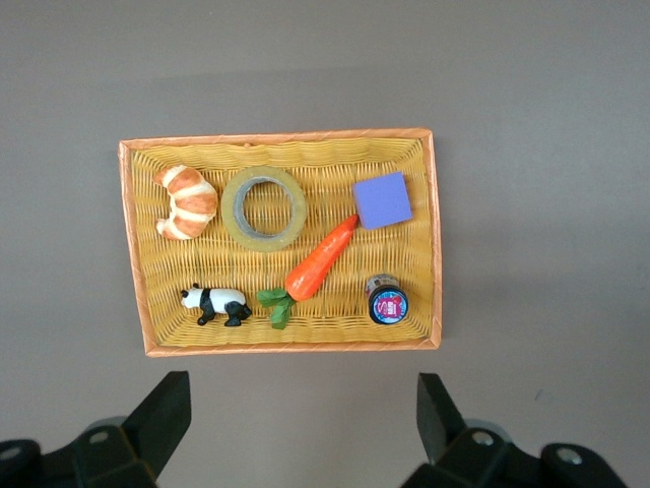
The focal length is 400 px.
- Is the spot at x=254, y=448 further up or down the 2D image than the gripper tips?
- Down.
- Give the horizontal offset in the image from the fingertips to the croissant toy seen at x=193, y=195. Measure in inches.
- Left 6 in.
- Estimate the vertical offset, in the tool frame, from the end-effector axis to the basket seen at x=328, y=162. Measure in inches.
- Up 6 in.
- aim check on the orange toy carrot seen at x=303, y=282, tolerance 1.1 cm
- No.
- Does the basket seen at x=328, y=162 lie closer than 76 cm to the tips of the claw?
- Yes.
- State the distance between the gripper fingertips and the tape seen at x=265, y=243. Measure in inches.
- 14 in.
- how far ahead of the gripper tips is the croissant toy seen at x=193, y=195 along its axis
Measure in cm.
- 35 cm.
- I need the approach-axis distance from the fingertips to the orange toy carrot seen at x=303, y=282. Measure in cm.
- 36 cm.
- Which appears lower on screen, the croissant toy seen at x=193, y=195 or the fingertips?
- The fingertips.
